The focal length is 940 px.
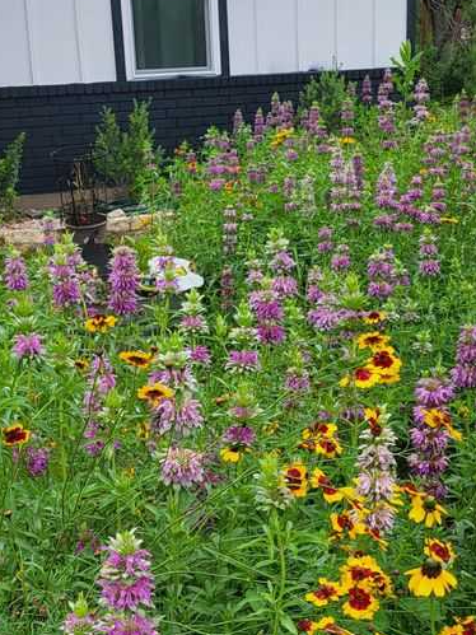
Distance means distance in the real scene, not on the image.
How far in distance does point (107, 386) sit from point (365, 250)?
2159mm

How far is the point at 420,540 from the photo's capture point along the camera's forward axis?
209 centimetres

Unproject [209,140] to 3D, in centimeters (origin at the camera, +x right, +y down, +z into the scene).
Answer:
(-19, -113, 624)

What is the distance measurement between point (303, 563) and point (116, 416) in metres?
0.52

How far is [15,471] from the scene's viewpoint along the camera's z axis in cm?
198

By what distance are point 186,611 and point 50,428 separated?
60cm

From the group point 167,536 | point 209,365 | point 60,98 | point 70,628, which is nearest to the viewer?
point 70,628

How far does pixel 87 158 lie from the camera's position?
8.32 metres

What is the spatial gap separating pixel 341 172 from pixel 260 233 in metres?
0.52

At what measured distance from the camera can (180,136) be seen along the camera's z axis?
30.6 feet

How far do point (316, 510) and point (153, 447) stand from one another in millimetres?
459

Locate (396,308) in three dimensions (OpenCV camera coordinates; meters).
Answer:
(0.51, -0.02, 3.11)

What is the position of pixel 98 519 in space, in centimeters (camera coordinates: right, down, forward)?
(-31, 46, 208)

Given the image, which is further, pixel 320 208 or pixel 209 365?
pixel 320 208

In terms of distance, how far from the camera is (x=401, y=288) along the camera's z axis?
131 inches

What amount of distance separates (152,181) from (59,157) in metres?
2.61

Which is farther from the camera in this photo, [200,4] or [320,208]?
[200,4]

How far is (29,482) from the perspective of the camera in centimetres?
213

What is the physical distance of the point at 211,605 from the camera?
1.83 meters

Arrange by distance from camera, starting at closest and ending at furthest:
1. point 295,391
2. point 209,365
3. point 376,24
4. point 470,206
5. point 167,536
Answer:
1. point 167,536
2. point 295,391
3. point 209,365
4. point 470,206
5. point 376,24

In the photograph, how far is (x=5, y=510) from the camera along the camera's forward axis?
1963 millimetres

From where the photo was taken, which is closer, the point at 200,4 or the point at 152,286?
the point at 152,286

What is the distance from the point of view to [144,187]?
18.1ft
